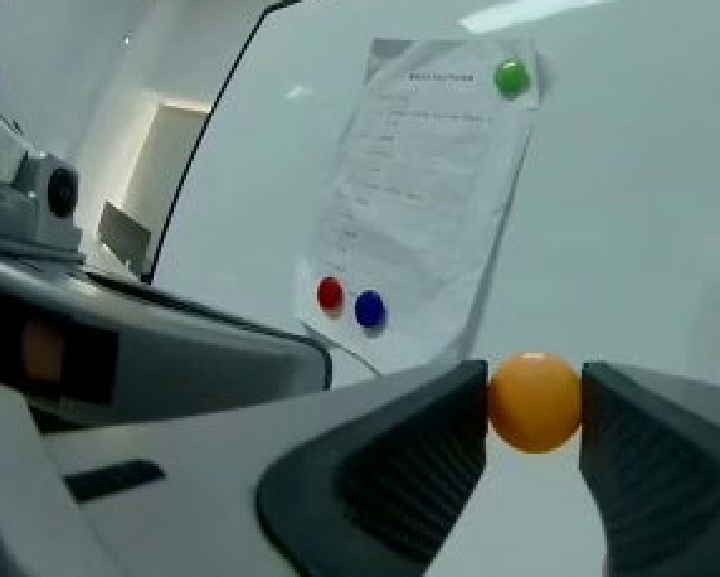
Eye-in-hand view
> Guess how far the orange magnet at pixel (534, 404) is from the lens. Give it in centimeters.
About 11.4 cm.
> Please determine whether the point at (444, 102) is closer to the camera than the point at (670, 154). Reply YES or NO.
NO.
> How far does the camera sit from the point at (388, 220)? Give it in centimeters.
About 33.5 cm.
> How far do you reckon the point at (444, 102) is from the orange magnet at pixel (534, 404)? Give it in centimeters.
About 28.1 cm.
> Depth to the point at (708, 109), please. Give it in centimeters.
About 14.9 cm.
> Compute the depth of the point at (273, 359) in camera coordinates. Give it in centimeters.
About 12.6 cm.
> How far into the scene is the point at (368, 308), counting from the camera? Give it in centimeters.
About 32.6 cm.
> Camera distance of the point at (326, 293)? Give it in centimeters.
About 37.0 cm.
